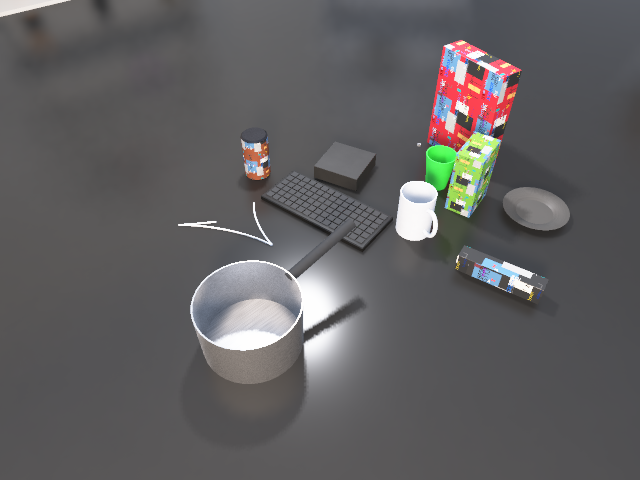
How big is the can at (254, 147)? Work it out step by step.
Actual size ≈ 13.0 cm
Edges: (253, 127), (258, 179)
Size in the image = √((258 - 253)² + (179 - 127)²) = 52 px
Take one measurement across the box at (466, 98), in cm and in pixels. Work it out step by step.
Actual size ≈ 19.7 cm
Edges: (436, 89), (509, 111)
Size in the image = √((509 - 436)² + (111 - 89)²) = 76 px
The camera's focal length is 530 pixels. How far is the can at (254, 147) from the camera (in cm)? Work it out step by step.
Depth = focal length · actual size / size in the image = 530 · 13.0 / 52 = 132.5 cm
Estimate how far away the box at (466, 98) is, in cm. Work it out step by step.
Depth = focal length · actual size / size in the image = 530 · 19.7 / 76 = 137.4 cm
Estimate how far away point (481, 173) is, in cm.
116.3
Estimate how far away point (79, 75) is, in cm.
174.6
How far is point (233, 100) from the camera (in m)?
1.632
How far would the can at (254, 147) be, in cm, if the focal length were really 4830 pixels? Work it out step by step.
Depth = focal length · actual size / size in the image = 4830 · 13.0 / 52 = 1207.5 cm
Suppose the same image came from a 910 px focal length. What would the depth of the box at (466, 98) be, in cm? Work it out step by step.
Depth = focal length · actual size / size in the image = 910 · 19.7 / 76 = 235.9 cm
